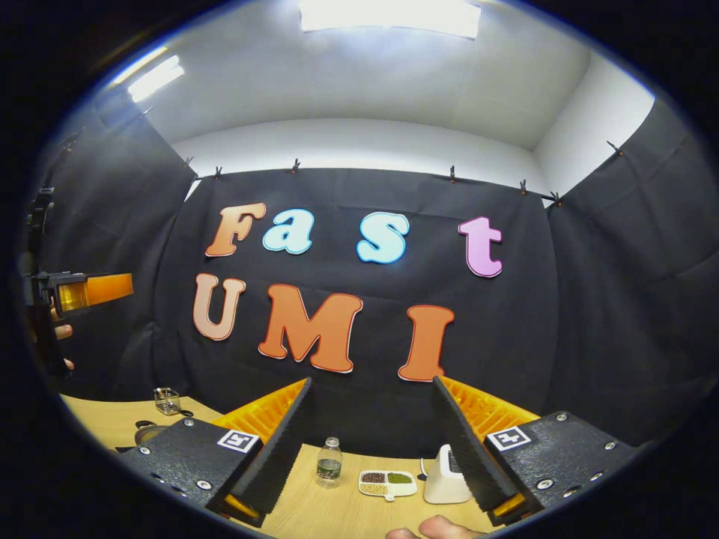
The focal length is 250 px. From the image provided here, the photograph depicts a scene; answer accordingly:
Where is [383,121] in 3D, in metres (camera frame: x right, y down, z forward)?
(0.272, -2.085, 2.453)

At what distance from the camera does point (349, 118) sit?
2.468m

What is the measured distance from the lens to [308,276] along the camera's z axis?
0.850 meters

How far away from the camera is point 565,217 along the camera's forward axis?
75.5 centimetres

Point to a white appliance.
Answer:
(445,474)

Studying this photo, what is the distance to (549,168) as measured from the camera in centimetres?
183.1

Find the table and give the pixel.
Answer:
[333, 509]

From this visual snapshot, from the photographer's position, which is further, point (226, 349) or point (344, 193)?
point (344, 193)

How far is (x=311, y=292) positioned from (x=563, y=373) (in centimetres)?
99.1

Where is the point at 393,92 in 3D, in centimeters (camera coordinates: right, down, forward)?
(33.6, -221.6, 194.4)

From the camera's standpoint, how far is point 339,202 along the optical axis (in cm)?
95.9

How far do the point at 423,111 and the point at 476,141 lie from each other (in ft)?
2.481

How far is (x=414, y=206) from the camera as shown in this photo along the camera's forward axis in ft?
3.069

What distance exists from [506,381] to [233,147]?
3.517 m

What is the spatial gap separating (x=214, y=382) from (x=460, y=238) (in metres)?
1.166

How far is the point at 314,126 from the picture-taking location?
2447 millimetres

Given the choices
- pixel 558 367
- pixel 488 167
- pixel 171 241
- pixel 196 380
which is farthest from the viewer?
pixel 488 167

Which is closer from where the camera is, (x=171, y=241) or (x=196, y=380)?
(x=196, y=380)

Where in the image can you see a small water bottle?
[329,463]

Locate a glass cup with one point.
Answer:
[167,400]

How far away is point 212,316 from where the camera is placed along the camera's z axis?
0.800 m
